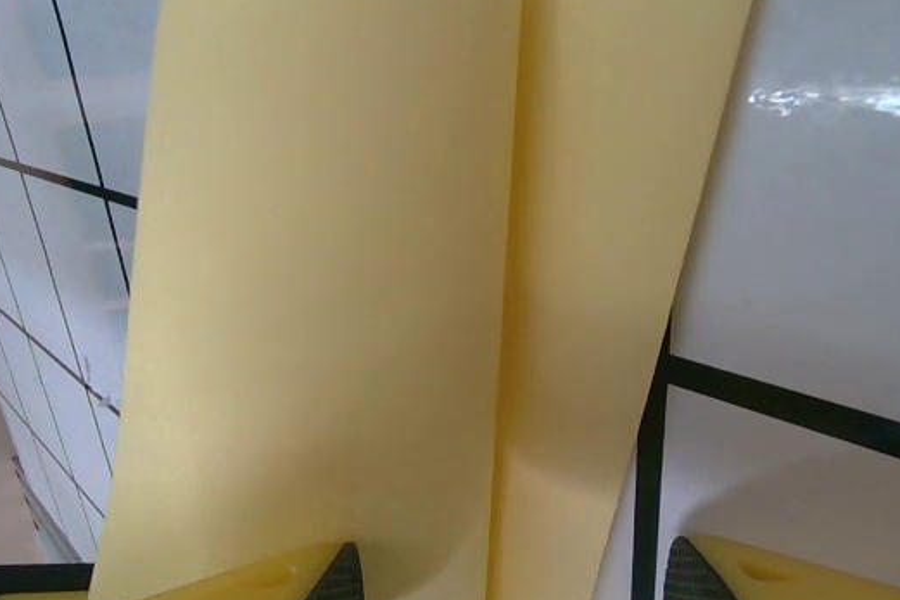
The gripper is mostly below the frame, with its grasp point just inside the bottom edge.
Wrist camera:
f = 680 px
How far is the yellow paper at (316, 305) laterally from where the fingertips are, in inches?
About 1in left, I think.
